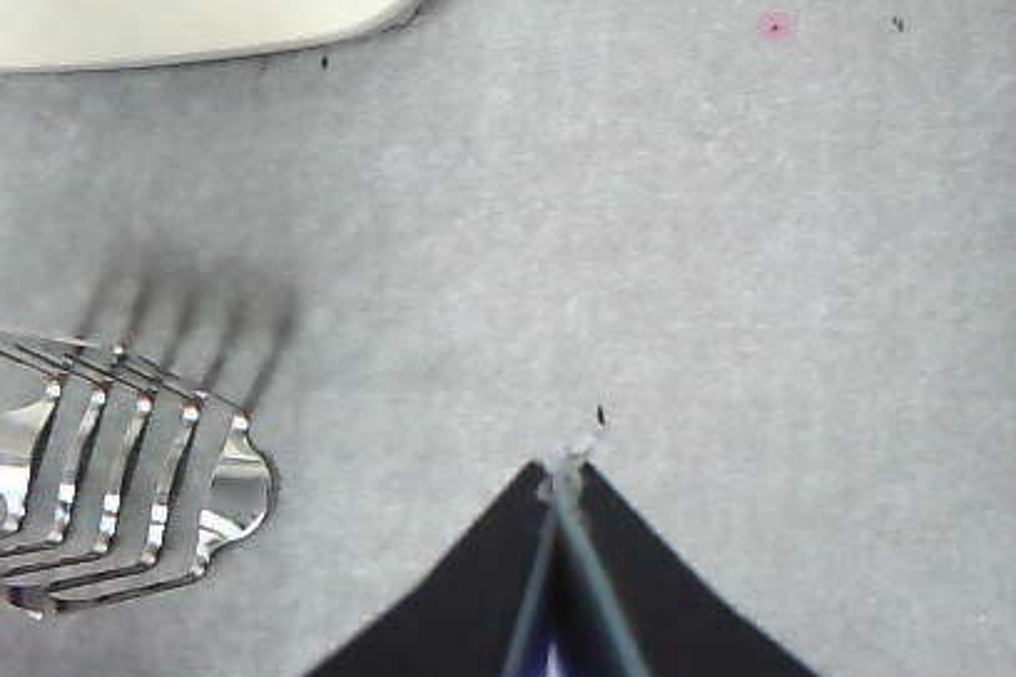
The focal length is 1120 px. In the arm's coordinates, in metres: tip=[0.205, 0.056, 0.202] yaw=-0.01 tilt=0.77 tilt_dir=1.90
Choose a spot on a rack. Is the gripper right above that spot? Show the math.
Rack: pixel (88, 471)
Going straight down, the gripper lands at: (785, 590)
Gap right in the image ≈ -0.226 m
Gap up in the image ≈ 0.040 m
Image right, in the arm's axes = (cos(yaw), sin(yaw)) = (cos(-0.01), sin(-0.01)) = (1.000, -0.010)
Image up, in the arm's axes = (-sin(yaw), cos(yaw)) = (0.010, 1.000)
Move = gap right × image right + gap up × image up = -0.226 × (1.000, -0.010) + 0.040 × (0.010, 1.000) = (-0.226, 0.042) m
New position = tip + move = (0.205, 0.056) + (-0.226, 0.042) = (-0.021, 0.098) m
Length of the move = √((-0.226)² + 0.042²) = 0.230 m
Lined up (within 0.02 m)? 0.230 ≥ 0.02, so no
